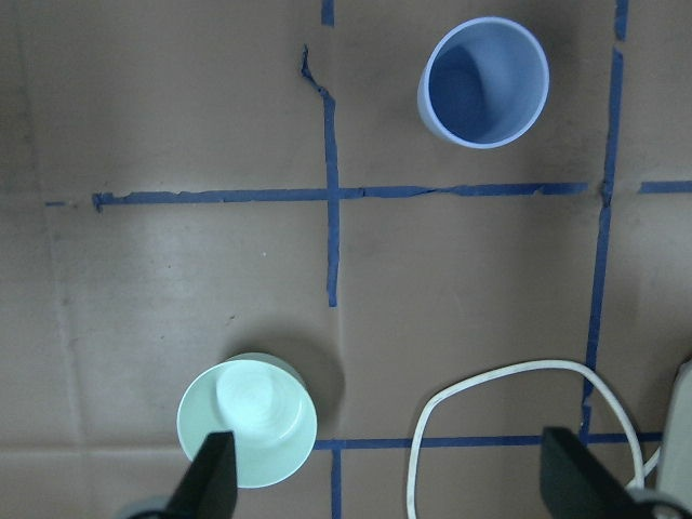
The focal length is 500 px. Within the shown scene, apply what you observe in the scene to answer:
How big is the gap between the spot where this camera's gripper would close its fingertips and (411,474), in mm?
361

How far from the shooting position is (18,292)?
44.8 centimetres

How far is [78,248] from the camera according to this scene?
440mm

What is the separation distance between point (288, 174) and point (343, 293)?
0.116 m

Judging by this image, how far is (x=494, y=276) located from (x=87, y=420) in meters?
0.406

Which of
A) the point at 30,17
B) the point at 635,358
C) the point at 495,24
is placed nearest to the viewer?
the point at 495,24

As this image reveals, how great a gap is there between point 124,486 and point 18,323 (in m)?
0.187

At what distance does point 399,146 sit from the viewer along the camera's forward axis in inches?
16.66

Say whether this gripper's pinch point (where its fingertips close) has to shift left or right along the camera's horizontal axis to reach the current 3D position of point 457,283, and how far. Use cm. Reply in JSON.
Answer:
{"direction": "right", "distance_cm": 8.4}

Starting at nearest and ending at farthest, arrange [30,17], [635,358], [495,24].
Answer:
[495,24] → [30,17] → [635,358]

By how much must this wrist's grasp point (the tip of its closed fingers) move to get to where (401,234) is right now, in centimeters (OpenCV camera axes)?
(3.2, -7.9, 27.9)

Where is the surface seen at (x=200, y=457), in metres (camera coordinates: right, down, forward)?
(-0.039, 0.051, 0.127)

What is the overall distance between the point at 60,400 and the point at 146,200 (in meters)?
0.213

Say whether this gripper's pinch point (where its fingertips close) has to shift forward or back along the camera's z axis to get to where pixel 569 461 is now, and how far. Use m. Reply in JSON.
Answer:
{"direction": "back", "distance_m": 0.033}

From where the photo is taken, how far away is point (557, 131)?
1.382ft

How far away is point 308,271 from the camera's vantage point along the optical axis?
1.461 feet

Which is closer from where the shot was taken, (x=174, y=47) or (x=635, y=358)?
(x=174, y=47)

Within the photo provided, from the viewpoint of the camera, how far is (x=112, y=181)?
1.403ft

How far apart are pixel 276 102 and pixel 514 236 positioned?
0.769ft

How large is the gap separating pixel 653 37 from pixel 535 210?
166mm

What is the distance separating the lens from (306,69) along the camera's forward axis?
409 mm

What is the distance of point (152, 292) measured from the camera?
44.9 cm

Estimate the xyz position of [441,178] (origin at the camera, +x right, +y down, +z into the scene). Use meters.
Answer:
(0.077, -0.066, 0.429)

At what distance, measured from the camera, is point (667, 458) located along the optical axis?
18.36 inches

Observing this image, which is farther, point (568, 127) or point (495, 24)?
point (568, 127)

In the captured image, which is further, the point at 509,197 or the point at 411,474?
the point at 411,474

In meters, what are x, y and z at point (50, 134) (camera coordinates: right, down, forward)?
(-0.254, -0.102, 0.419)
